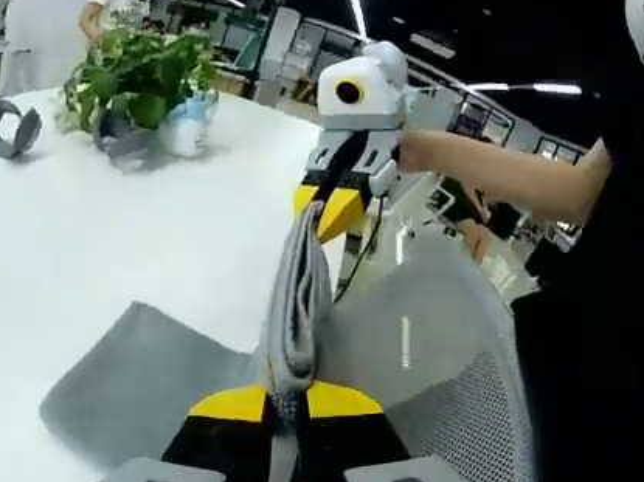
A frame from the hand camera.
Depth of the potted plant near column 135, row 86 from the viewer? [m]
0.559 m
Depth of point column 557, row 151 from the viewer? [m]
4.613 m
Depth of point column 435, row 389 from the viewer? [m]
0.261 m
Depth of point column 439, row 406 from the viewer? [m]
0.242 m
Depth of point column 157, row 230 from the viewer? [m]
0.452 m
